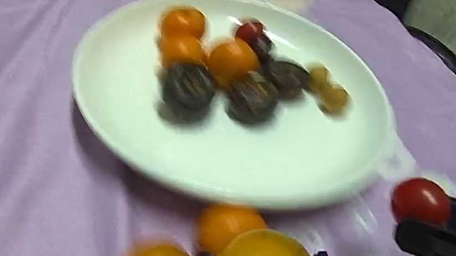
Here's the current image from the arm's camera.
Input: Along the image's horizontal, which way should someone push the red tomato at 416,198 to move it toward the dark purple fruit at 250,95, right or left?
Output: Left
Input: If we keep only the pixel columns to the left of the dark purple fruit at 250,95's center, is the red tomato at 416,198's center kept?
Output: No
